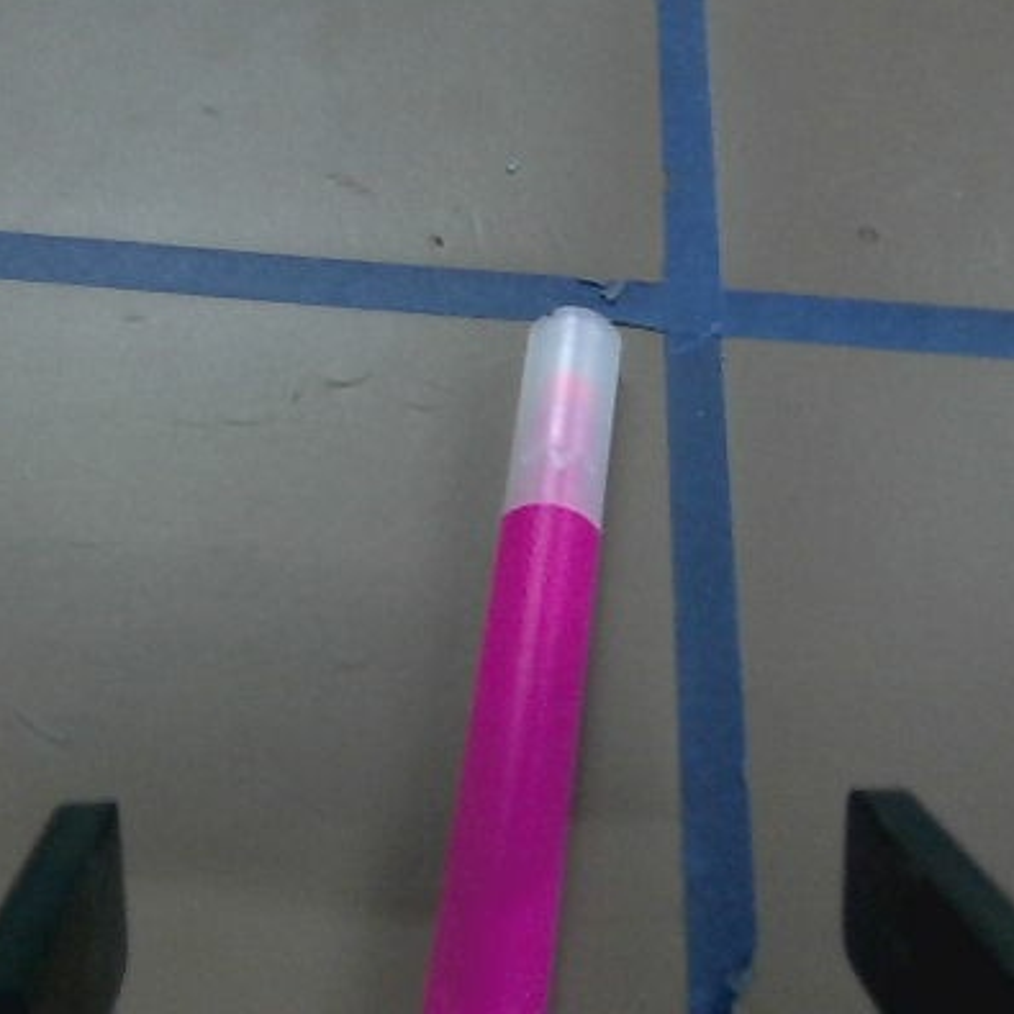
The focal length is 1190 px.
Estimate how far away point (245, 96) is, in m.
0.236
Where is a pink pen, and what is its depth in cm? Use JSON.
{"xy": [504, 871], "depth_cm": 16.1}
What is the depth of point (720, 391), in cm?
20.6
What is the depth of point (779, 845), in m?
0.172
